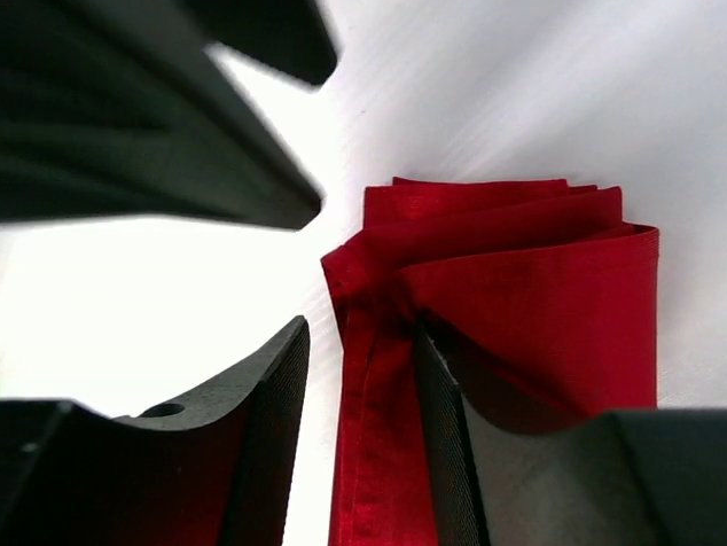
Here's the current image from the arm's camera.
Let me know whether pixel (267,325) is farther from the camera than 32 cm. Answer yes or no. no
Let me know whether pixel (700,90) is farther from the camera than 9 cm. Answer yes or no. yes
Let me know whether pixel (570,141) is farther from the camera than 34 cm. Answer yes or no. no
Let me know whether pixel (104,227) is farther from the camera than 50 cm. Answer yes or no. no
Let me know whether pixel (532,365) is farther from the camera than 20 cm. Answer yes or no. no
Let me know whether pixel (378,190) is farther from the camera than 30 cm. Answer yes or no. no
